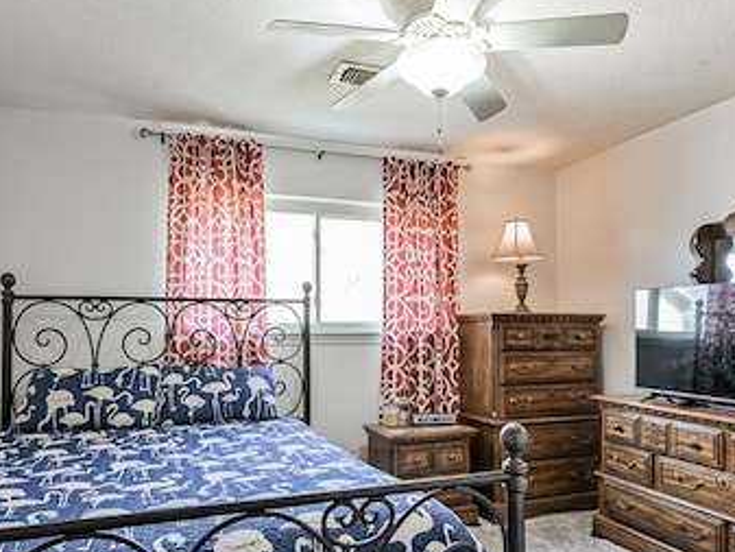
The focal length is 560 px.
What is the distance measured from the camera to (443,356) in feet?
13.1

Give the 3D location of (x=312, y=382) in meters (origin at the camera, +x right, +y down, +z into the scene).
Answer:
(-0.37, 0.73, 3.70)

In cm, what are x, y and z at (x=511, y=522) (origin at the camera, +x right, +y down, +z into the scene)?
(36, 62, 136)

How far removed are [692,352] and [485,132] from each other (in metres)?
1.82

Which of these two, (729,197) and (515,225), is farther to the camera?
(515,225)

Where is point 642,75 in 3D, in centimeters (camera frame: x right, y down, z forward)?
(138, -100, 289)

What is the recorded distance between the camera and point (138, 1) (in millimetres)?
2209

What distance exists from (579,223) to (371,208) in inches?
64.5

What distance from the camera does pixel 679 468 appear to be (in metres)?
2.83

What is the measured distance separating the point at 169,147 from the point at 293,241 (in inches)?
38.4

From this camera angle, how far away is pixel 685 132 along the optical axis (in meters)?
3.47

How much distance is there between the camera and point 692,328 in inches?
119

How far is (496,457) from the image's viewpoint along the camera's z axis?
11.9ft

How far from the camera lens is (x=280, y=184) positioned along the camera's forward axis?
12.4ft

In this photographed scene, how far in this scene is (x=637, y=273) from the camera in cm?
377

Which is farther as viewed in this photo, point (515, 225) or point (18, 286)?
point (515, 225)

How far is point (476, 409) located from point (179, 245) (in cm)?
226

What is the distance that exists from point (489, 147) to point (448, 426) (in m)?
1.97

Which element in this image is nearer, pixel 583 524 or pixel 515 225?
pixel 583 524

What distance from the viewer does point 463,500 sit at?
356 centimetres

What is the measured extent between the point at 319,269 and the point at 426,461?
147 centimetres
